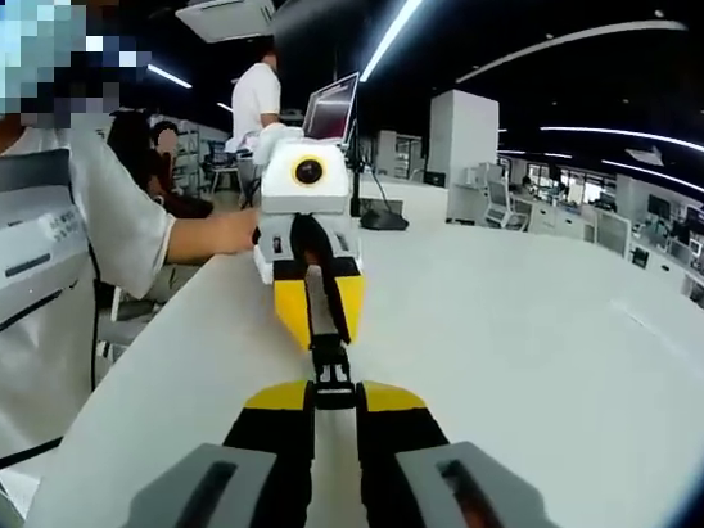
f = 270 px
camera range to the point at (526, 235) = 0.66 m
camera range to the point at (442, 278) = 0.32 m
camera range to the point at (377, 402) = 0.09 m
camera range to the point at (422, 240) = 0.48 m
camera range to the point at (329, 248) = 0.22 m
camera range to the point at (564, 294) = 0.29 m
